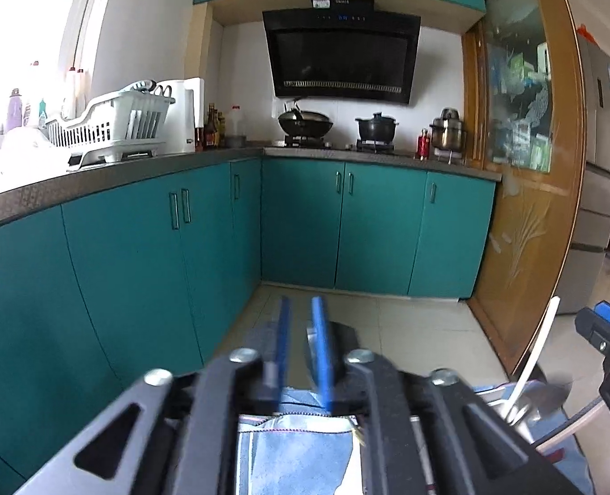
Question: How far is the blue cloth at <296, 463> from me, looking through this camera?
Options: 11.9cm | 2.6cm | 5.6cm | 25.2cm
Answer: 25.2cm

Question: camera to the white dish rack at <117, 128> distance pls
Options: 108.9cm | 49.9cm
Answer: 49.9cm

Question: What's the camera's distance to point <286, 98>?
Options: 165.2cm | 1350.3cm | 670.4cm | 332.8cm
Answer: 165.2cm

